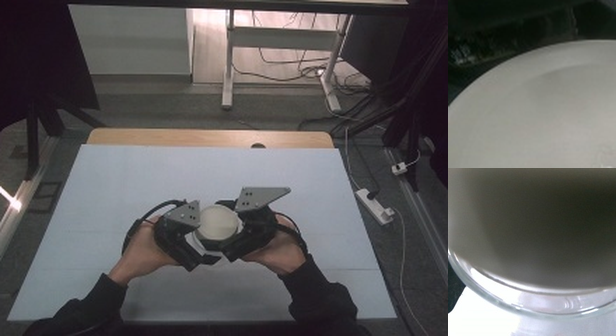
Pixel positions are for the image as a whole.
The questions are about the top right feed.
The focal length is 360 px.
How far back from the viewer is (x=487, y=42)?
12.0cm

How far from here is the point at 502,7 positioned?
9.9cm

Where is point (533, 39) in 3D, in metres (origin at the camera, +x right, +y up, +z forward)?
(0.001, 0.015, 0.122)

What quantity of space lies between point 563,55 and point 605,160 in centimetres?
3.0

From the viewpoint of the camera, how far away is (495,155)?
0.072 m

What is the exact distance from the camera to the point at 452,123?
0.077 metres

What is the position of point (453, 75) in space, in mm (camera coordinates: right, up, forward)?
(-25, 2, 122)

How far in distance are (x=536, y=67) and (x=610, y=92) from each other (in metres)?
0.018

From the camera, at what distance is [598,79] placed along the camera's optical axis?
0.275 feet

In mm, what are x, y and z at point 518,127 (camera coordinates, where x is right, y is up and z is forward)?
(-3, -9, 76)

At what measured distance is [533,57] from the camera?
0.291 ft

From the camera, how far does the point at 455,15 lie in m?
0.102

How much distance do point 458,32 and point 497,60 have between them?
0.79 inches

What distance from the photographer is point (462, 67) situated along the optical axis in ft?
0.388

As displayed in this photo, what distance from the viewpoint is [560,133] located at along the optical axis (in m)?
0.075

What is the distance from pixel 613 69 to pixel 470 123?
0.035 metres
